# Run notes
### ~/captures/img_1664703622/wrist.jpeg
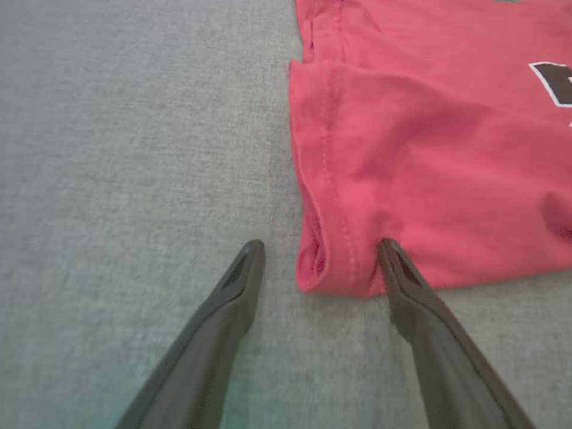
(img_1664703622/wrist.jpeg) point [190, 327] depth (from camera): 0.07m.
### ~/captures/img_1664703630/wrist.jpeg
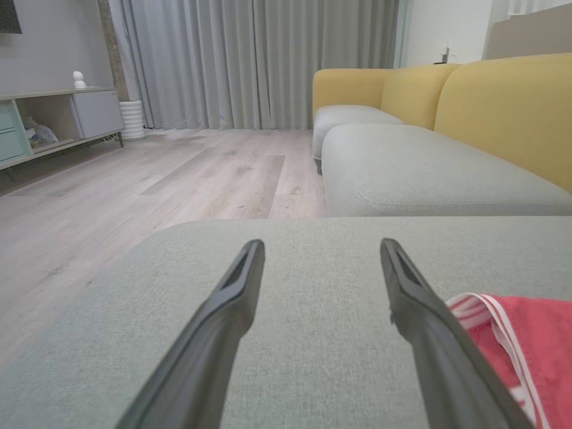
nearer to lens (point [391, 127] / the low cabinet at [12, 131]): Point [391, 127].
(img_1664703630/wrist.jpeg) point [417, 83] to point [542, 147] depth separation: 1.00m.
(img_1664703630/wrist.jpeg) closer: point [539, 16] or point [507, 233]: Point [507, 233].
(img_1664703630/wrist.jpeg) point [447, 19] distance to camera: 1.99m.
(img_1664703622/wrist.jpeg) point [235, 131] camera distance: 0.12m.
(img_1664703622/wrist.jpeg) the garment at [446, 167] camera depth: 0.11m.
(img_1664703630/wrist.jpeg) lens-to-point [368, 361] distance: 0.21m.
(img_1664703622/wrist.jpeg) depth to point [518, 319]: 0.09m.
